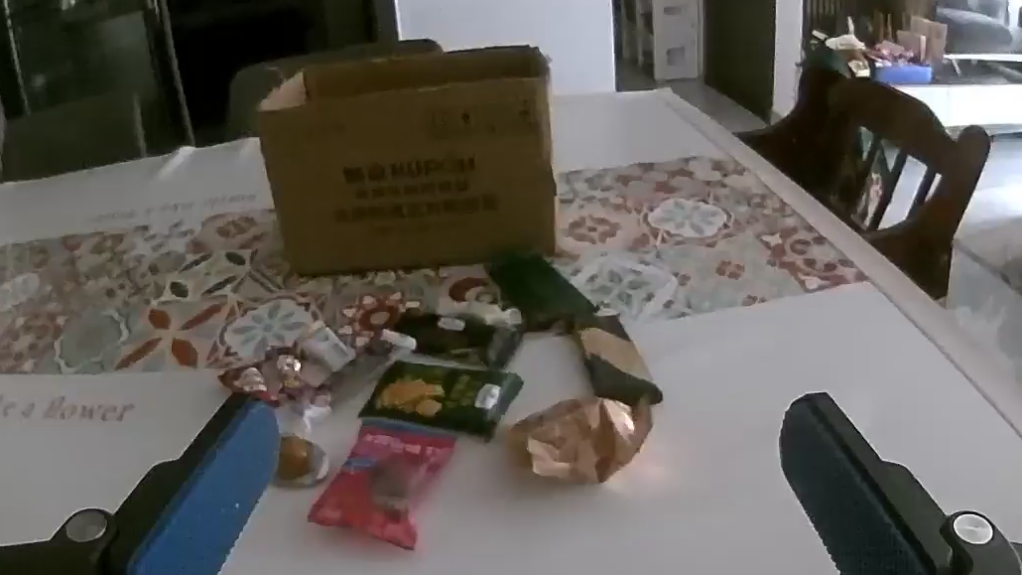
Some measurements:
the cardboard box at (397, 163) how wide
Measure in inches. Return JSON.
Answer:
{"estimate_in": 8.8}
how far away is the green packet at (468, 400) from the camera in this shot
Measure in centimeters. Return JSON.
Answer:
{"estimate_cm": 34.0}
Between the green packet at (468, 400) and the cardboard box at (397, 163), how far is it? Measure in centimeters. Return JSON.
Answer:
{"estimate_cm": 19.8}
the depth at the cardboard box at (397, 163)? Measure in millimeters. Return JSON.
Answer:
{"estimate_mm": 457}
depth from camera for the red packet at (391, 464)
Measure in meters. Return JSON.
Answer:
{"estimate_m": 0.292}
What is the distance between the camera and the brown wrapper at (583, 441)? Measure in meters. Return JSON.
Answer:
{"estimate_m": 0.287}
